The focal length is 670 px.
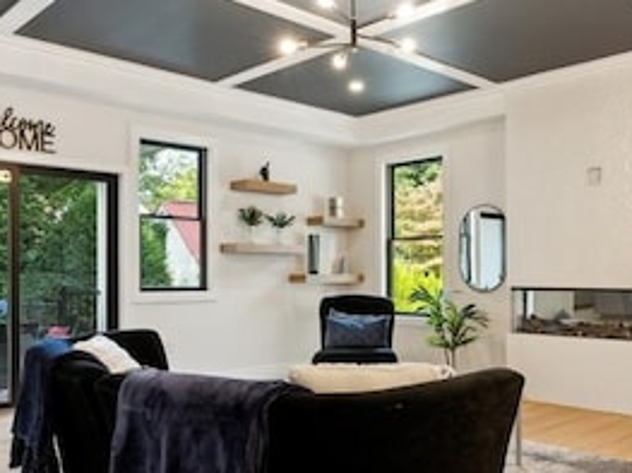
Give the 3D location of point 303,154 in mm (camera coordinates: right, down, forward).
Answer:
(-108, -889, 7576)

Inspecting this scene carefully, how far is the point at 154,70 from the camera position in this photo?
5.99 m

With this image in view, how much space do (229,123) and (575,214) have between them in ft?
11.1

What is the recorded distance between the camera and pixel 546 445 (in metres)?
4.23

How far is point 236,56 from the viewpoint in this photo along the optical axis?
5.52 m

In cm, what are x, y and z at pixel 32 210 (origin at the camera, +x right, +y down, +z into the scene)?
(-232, -20, 573)

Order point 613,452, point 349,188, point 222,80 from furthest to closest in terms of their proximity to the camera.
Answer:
1. point 349,188
2. point 222,80
3. point 613,452

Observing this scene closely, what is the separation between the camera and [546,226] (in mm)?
5838

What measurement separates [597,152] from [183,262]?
3.93m

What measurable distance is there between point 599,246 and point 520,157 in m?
1.11

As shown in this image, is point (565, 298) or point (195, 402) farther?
point (565, 298)

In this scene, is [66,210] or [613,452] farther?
[66,210]

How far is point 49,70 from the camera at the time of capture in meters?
5.45

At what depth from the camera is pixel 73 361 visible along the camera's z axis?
9.35 feet

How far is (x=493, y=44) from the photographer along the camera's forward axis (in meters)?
5.09

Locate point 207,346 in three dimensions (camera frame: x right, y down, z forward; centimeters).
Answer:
(-106, 112, 671)

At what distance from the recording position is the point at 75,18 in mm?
4785

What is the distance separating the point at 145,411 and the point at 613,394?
4.29m

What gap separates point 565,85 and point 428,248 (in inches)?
88.7

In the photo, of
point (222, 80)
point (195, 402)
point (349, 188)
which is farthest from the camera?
point (349, 188)

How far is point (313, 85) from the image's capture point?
6.31 metres

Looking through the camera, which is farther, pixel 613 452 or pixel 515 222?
pixel 515 222

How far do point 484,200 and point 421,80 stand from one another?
1409 millimetres
